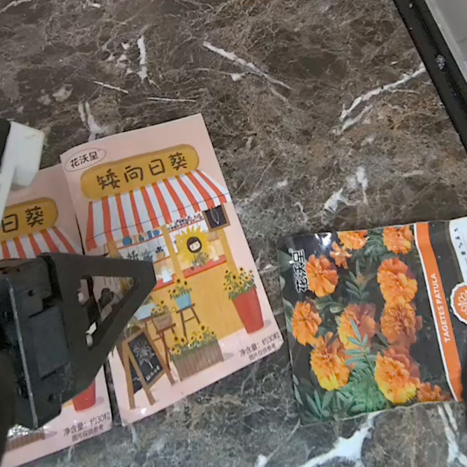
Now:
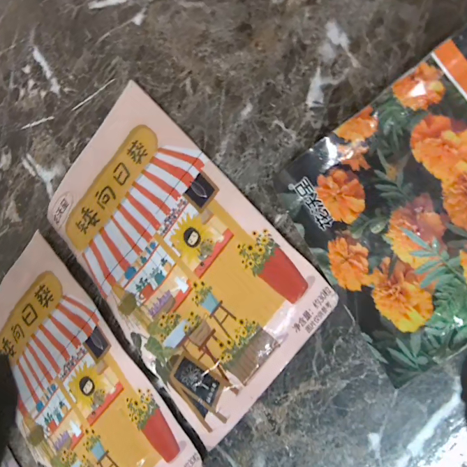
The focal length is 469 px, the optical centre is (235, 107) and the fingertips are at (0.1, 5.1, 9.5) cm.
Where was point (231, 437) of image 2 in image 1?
[148, 416]
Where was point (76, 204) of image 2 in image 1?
[104, 163]
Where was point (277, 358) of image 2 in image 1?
[217, 369]
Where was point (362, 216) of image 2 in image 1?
[328, 296]
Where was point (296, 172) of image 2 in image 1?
[298, 243]
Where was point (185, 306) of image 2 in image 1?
[160, 293]
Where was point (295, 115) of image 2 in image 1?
[313, 207]
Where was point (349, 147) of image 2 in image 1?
[340, 248]
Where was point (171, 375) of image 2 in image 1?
[125, 341]
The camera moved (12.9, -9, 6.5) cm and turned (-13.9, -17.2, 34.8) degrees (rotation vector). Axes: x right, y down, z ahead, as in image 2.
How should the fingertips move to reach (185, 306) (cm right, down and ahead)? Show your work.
Match in image 1: (160, 293)
Lens distortion: small
With the camera's turn undone = (160, 293) rotated by (13.9, 17.2, -34.8) degrees = (377, 147)
Shift in x = 377 - 185 = 192 px
Pixels from centre = 377 - 235 = 142 px
Depth = (focal length * move right - pixels from centre * move ahead) / shift = (469 * 12.9 - 142 * 6.5) / 192 = (6050.1 - 923) / 192 = 5127.1 / 192 = 26.7 cm
Right of the camera: about -2.9 cm
Down from the camera: about 10.6 cm
From the fingertips = (right, down, depth) - fingertips = (-2.9, 10.6, 26.7) - (0.1, 5.1, 9.5) = (-3.0, 5.5, 17.2) cm
Would the fingertips close on that exact spot? no
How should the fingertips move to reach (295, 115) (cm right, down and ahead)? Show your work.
Match in image 1: (313, 207)
Lens distortion: small
With the camera's turn undone = (313, 207) rotated by (13.9, 17.2, -34.8) degrees = (475, -11)
Shift in x = 475 - 295 = 180 px
Pixels from centre = 475 - 235 = 240 px
Depth = (focal length * move right - pixels from centre * move ahead) / shift = (469 * 12.9 - 240 * 6.5) / 180 = (6050.1 - 1560) / 180 = 4490.1 / 180 = 24.9 cm
Right of the camera = (x - centre x) * depth / focal length = (295 - 235) * 24.9 / 469 = 3.2 cm
Down from the camera = (y - centre y) * depth / focal length = (115 - 107) * 24.9 / 469 = 0.4 cm
From the fingertips = (right, down, depth) - fingertips = (3.2, 0.4, 24.9) - (0.1, 5.1, 9.5) = (3.1, -4.7, 15.4) cm
Would the fingertips close on that exact spot? no
